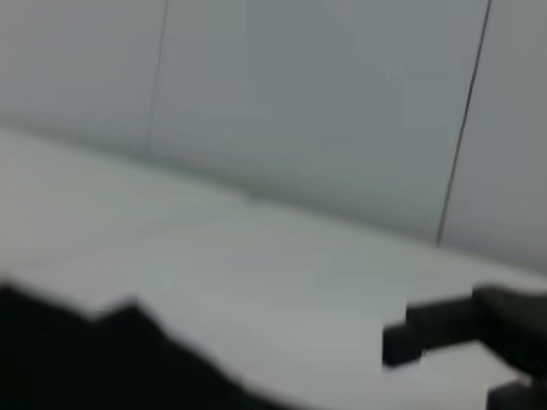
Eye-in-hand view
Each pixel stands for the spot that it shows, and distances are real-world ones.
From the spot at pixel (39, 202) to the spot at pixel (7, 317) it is 27.8 centimetres.
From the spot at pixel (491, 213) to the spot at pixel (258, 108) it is 25.9 centimetres.
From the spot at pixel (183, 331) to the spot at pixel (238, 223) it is 27.8 centimetres.
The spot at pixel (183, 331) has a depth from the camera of 55.6 centimetres.
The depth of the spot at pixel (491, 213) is 86.5 centimetres.
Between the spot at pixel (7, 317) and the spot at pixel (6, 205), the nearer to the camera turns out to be the spot at pixel (7, 317).
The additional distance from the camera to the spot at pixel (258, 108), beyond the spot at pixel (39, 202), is 15.8 centimetres.
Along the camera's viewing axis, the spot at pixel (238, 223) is 82.6 centimetres out.
